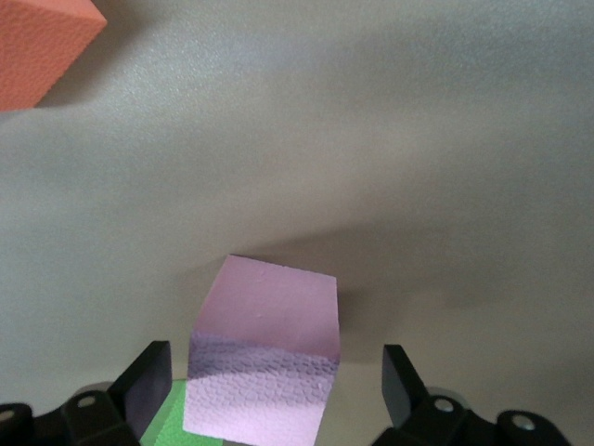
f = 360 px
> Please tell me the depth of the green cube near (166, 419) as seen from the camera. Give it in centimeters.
20.9
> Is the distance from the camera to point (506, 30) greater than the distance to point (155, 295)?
No
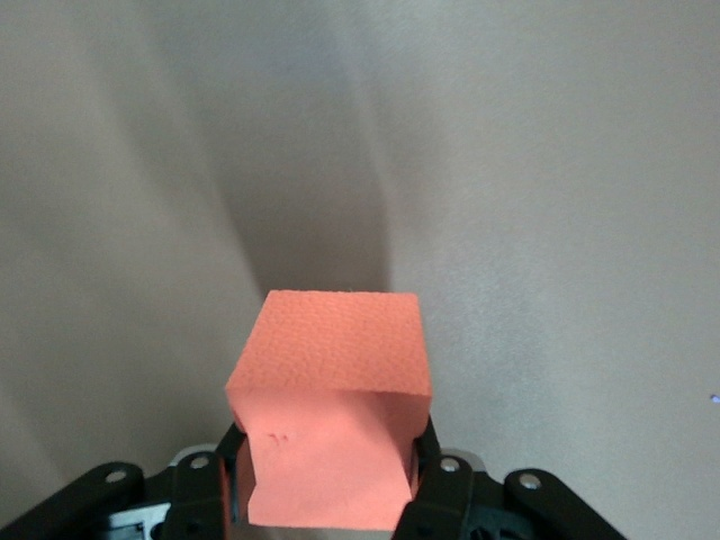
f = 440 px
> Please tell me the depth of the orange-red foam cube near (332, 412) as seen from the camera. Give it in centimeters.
12.6
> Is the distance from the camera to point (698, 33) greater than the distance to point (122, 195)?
No
